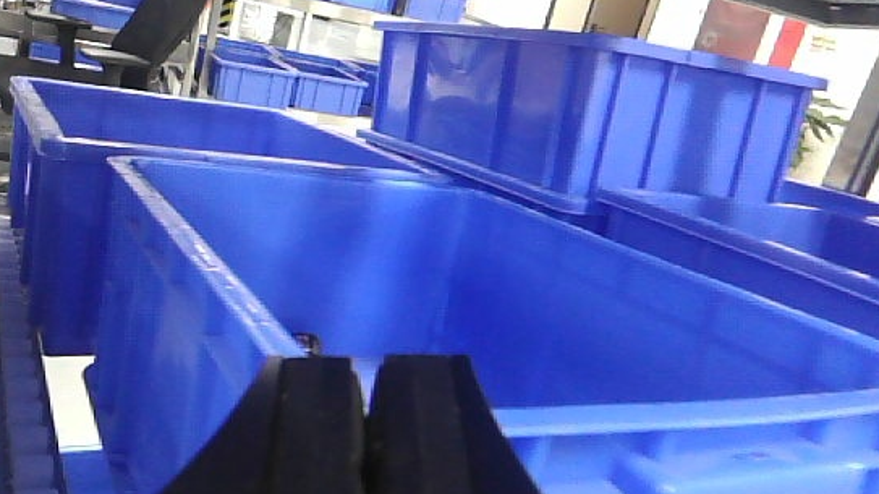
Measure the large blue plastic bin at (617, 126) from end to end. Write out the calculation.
Real span ≈ 50.3 cm
Edge pixels: (376, 109), (796, 140)
Span in pixels = √((796 - 376)² + (140 - 109)²) = 421 px
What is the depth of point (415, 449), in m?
0.096
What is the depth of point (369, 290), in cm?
66.3
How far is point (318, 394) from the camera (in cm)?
10.6
